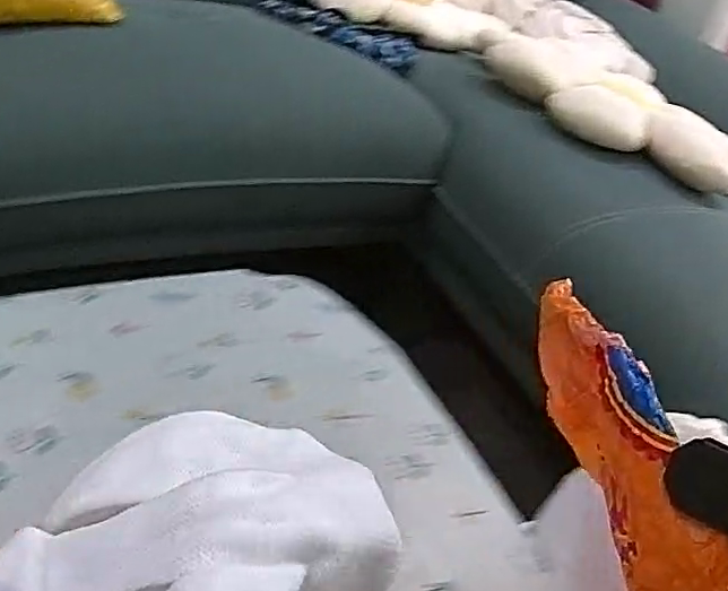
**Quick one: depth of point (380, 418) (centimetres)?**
Looks like 35.8 cm.

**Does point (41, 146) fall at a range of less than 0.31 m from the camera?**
No.

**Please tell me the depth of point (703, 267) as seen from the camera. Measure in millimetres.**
It's roughly 794 mm from the lens.

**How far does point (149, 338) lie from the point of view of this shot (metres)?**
I'd say 0.354 m.

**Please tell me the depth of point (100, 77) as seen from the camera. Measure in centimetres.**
The depth is 73.4 cm.

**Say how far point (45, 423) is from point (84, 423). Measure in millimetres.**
18 mm

